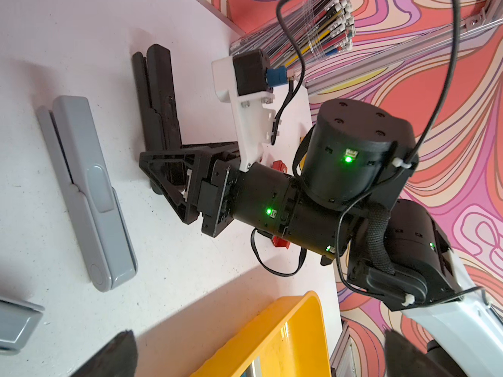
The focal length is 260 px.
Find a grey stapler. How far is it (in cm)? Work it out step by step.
Pixel: (69, 129)
Endpoints: (64, 199), (110, 185)
Span in the image = sqrt((110 - 64)^2 + (199 - 185)^2) = 48 px
Real span: about 3.6 cm
Depth = focal length * real span / span in the image = 260 * 3.6 / 48 = 19.5 cm
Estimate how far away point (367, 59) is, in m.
0.71
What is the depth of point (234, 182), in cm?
23.1
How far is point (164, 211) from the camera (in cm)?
28.1
